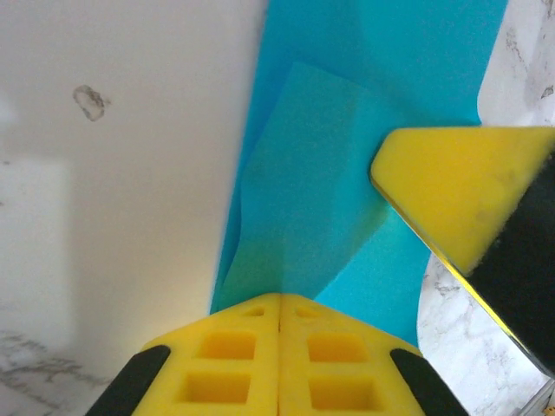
<question>distance camera the sheet near 347,172
[centimetres] Reply in plain English.</question>
<answer>Roughly 9.4 centimeters from the viewpoint.</answer>
<question>The spot at pixel 224,74 is less than 8 centimeters from camera, true?</question>
<answer>Yep</answer>
<question>What's the depth of the spot at pixel 463,88 in this frame in centimetres? Reply in plain English.</question>
<answer>Estimated at 11.8 centimeters.</answer>
<question>I'm wondering how far the spot at pixel 224,74 is from the sheet near 347,172. [centimetres] Reply in plain English.</question>
<answer>4.4 centimeters</answer>
<question>What's the distance from my viewpoint to the spot at pixel 338,34 in centimetres? Reply in plain English.</question>
<answer>It's roughly 7.8 centimeters from the lens.</answer>
<question>Camera-wise, the spot at pixel 146,52 or the spot at pixel 414,307, which is closer? Reply in plain English.</question>
<answer>The spot at pixel 146,52 is closer to the camera.</answer>
<question>How far off is the spot at pixel 258,256 from whoever took this picture in centimetres? Reply in plain English.</question>
<answer>That's 8.4 centimeters.</answer>
